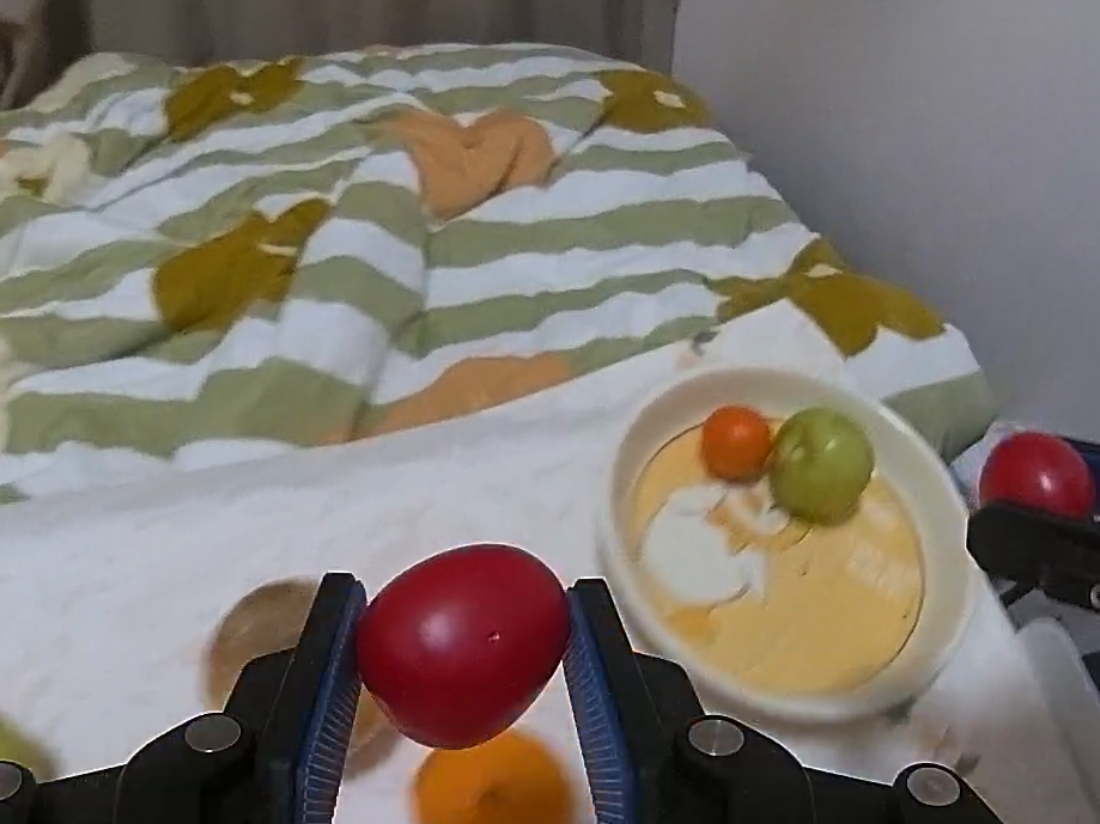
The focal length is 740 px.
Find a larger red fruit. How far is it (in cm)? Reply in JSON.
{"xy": [461, 640], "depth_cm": 9.9}
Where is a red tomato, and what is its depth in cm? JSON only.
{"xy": [1033, 468], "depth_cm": 13.1}
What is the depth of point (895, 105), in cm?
79.9
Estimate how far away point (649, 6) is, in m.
1.22
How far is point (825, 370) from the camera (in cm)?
41.7
